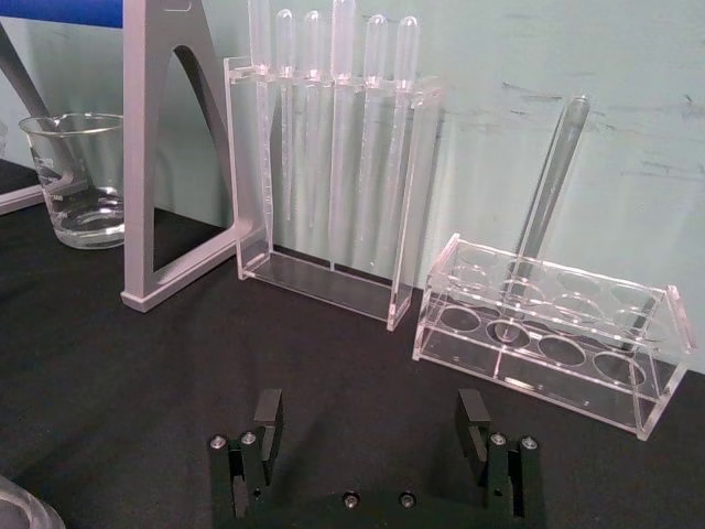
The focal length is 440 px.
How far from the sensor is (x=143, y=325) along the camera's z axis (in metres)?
0.337

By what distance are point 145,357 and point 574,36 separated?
0.359 metres

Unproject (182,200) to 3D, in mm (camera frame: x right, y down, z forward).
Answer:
(-199, -77, 513)

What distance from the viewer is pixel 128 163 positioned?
32.1cm

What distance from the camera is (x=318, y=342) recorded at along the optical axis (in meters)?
0.331

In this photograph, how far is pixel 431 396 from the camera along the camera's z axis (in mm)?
290

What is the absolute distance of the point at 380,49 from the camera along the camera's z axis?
0.931 ft

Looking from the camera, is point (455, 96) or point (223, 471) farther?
point (455, 96)

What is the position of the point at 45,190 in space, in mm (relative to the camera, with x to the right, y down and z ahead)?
(-289, -71, 408)

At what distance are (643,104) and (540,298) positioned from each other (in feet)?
0.495

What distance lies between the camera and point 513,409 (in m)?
0.285

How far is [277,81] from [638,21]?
0.235m

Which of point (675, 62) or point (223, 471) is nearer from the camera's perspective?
point (223, 471)

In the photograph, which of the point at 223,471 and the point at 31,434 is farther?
the point at 31,434

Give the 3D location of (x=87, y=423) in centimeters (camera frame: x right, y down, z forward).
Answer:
(-15.6, 9.4, 25.5)

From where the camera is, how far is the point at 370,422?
26.9 centimetres

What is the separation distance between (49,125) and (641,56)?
19.95 inches

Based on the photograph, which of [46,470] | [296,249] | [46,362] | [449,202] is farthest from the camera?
[296,249]

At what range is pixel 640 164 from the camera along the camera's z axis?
0.289 metres

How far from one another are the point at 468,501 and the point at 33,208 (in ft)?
1.822

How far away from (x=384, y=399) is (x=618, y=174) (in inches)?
8.75

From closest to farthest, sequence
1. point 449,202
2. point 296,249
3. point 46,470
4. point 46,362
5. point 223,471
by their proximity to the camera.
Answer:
1. point 223,471
2. point 46,470
3. point 46,362
4. point 449,202
5. point 296,249

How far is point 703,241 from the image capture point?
0.292m
